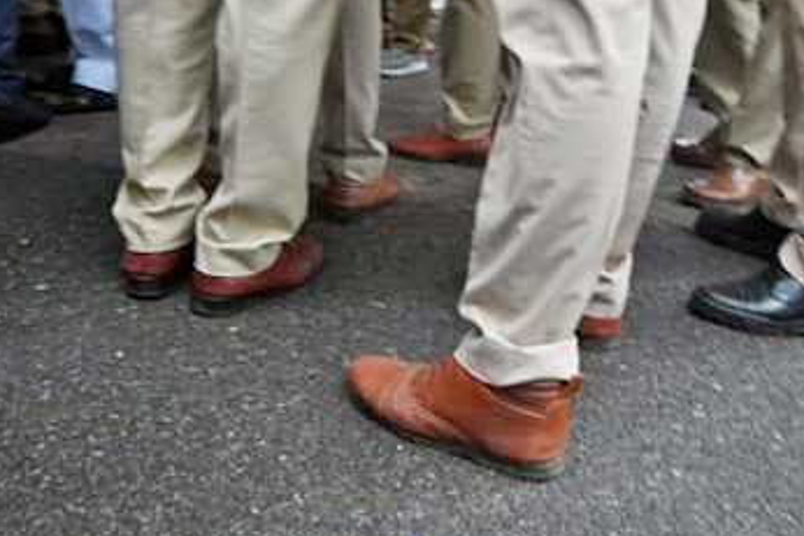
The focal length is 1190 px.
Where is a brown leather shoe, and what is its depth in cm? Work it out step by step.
Location: (468, 411)
Endpoints: (347, 372), (565, 439)
Span in pixels = √((565 − 347)² + (439 − 372)²) = 228 px
Physical span ≈ 24.1 cm
Depth = focal length × physical span ÷ span in pixels = 1190 × 24.1 ÷ 228 = 125.8 cm
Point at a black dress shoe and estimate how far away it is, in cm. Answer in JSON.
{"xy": [781, 309], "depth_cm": 164.3}
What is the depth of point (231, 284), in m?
1.533
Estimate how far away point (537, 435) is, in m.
1.242
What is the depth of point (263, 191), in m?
1.522
